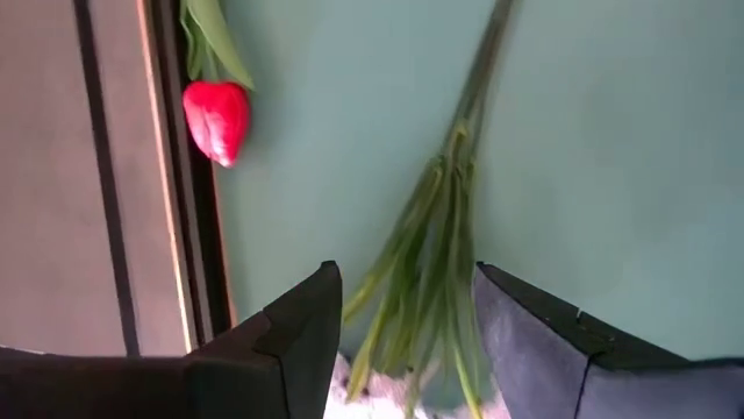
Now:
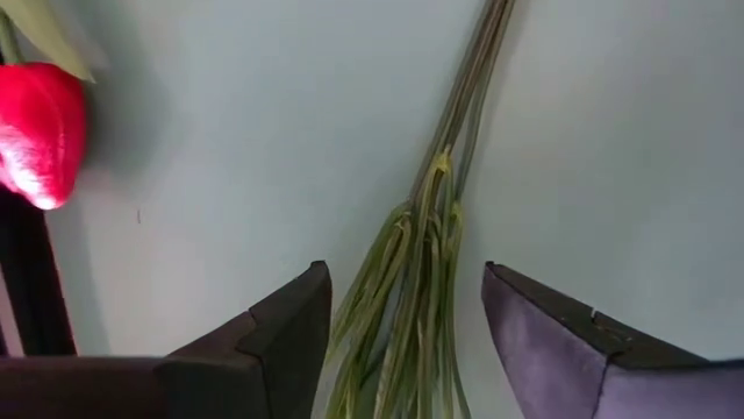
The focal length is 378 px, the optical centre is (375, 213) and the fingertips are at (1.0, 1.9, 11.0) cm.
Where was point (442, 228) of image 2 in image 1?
[463, 173]
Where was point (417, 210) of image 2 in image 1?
[446, 158]
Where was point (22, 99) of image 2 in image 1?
[226, 102]
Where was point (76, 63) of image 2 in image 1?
[247, 79]
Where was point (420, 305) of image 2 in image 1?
[448, 223]
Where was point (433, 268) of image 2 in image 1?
[457, 199]
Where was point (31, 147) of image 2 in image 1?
[226, 126]
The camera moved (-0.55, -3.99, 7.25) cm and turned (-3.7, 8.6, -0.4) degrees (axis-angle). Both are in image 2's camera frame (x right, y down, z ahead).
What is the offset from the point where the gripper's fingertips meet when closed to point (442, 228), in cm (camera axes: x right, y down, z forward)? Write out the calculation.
Match in image 1: (463, 173)
Lens distortion: small
With the camera's turn undone = (463, 173) rotated by (3.7, -8.6, 0.4) degrees = (406, 150)
Parallax in y = 150 - 228 = -78 px
Pixels from centre = 150 - 213 = -63 px
Depth = (focal length * move down - pixels from centre * move ahead) / parallax = (378 * (-3.99) - (-63) * 7.25) / (-78) = (-1508.22 - (-456.75)) / (-78) = -1051.47 / (-78) = 13.5 cm
Right of the camera = (x - centre x) * depth / focal length = (442 - 375) * 13.5 / 378 = 2.4 cm
Down from the camera = (y - centre y) * depth / focal length = (228 - 213) * 13.5 / 378 = 0.5 cm
From the fingertips = (right, down, depth) - fingertips = (2.4, 0.5, 13.5) - (1.0, 1.9, 11.0) = (1.4, -1.4, 2.5) cm
Is that point where the fingertips would close? no
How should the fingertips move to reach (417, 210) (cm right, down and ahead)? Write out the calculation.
Match in image 1: (446, 158)
Lens distortion: small
With the camera's turn undone = (446, 158) rotated by (3.7, -8.6, 0.4) degrees = (389, 134)
Parallax in y = 134 - 210 = -76 px
Pixels from centre = 134 - 213 = -79 px
Depth = (focal length * move down - pixels from centre * move ahead) / parallax = (378 * (-3.99) - (-79) * 7.25) / (-76) = (-1508.22 - (-572.75)) / (-76) = -935.47 / (-76) = 12.3 cm
Right of the camera = (x - centre x) * depth / focal length = (417 - 375) * 12.3 / 378 = 1.4 cm
Down from the camera = (y - centre y) * depth / focal length = (210 - 213) * 12.3 / 378 = -0.1 cm
From the fingertips = (right, down, depth) - fingertips = (1.4, -0.1, 12.3) - (1.0, 1.9, 11.0) = (0.4, -2.0, 1.3) cm
Is that point where the fingertips would close? no
